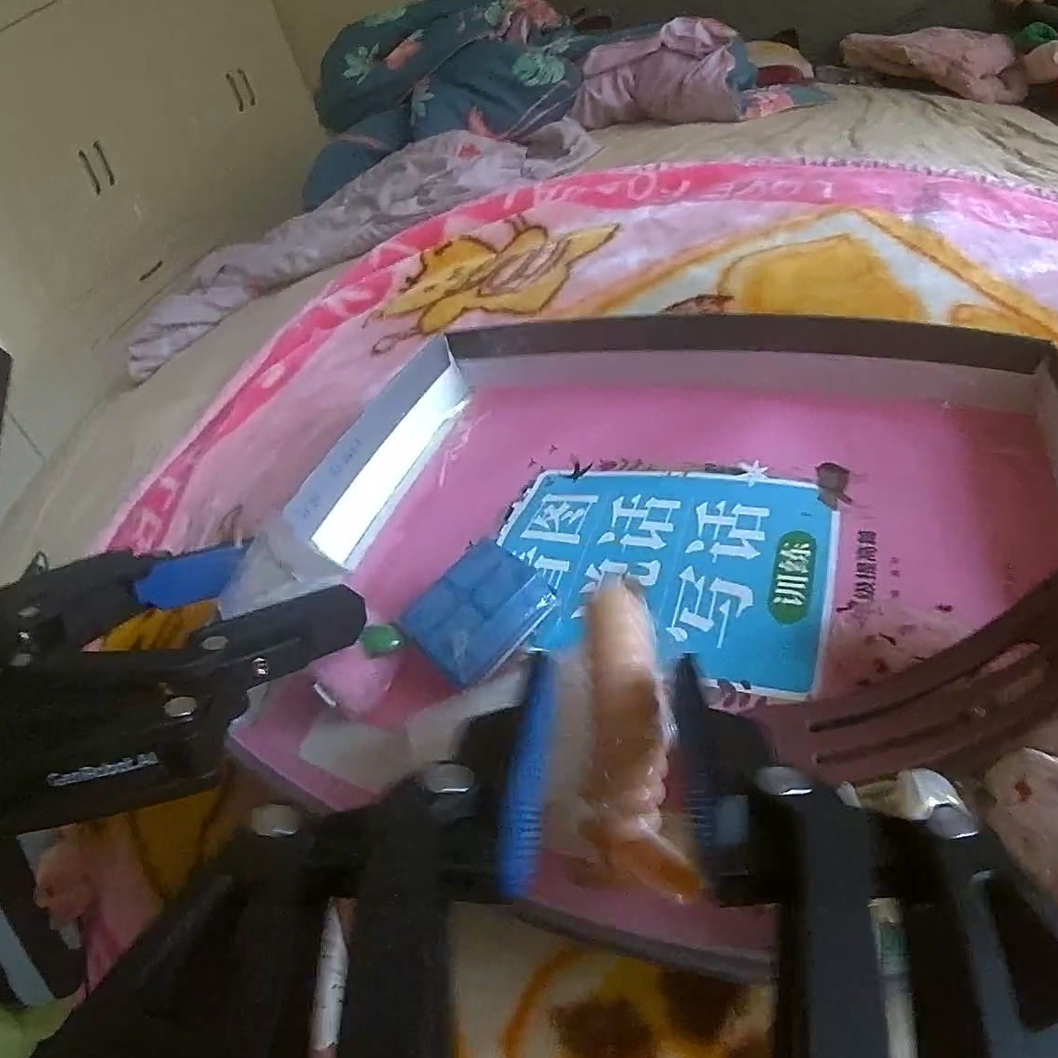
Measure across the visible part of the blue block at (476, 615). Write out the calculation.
True size: about 4.2 cm
Endpoints: (430, 660), (530, 565)
Apparent size = sqrt((530 - 430)^2 + (660 - 565)^2) = 138 px
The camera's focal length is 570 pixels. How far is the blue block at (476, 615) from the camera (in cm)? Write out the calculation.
Distance from the camera = focal length * true size / apparent size = 570 * 4.2 / 138 = 17.3 cm
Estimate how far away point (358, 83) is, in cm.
88.3
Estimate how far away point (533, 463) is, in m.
0.249
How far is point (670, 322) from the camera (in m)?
0.244
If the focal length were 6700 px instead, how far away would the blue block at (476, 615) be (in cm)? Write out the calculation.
Distance from the camera = focal length * true size / apparent size = 6700 * 4.2 / 138 = 203.9 cm
